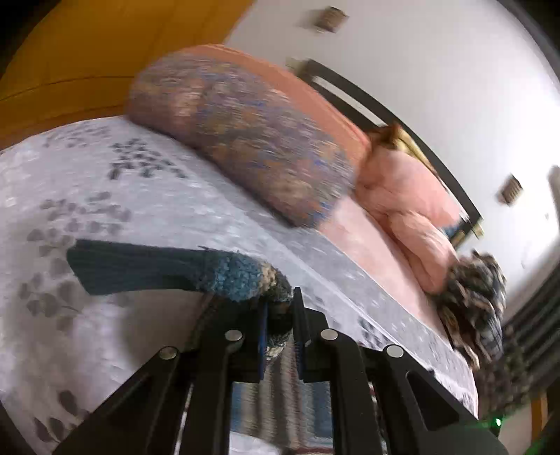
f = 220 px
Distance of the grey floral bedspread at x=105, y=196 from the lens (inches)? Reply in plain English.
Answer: Seen from the camera, the grey floral bedspread at x=105, y=196 lies at a depth of 9 inches.
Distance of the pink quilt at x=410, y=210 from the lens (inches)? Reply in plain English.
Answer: Seen from the camera, the pink quilt at x=410, y=210 lies at a depth of 31 inches.
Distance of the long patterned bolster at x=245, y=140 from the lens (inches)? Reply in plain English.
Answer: Seen from the camera, the long patterned bolster at x=245, y=140 lies at a depth of 14 inches.
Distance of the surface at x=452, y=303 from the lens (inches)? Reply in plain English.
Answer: Seen from the camera, the surface at x=452, y=303 lies at a depth of 25 inches.
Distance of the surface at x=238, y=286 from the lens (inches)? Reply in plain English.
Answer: Seen from the camera, the surface at x=238, y=286 lies at a depth of 3 inches.
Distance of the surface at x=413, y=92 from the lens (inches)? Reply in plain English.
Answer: Seen from the camera, the surface at x=413, y=92 lies at a depth of 43 inches.
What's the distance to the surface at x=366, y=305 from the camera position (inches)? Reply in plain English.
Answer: The camera's distance to the surface at x=366, y=305 comes out to 16 inches.
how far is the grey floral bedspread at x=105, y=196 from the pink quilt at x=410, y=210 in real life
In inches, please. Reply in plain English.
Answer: A straight line from the pink quilt at x=410, y=210 to the grey floral bedspread at x=105, y=196 would be 38 inches long.
